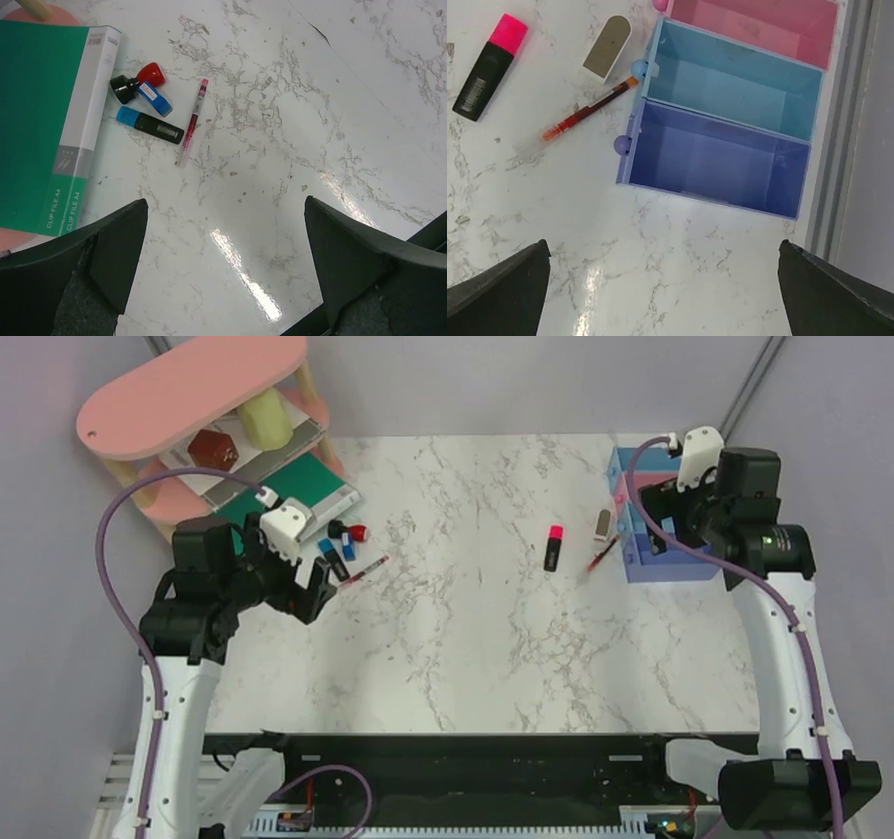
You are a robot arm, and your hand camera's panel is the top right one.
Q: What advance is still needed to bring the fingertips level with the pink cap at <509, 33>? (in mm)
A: It's 281 mm.
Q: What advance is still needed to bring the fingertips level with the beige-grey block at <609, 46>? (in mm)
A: It's 274 mm.
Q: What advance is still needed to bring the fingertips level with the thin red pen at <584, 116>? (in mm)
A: It's 243 mm.
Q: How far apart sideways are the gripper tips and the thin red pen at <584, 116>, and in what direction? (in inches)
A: 3 in left, approximately.
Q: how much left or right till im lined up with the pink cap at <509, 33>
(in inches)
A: Approximately 6 in left.
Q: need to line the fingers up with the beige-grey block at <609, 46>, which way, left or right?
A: Left, I think.
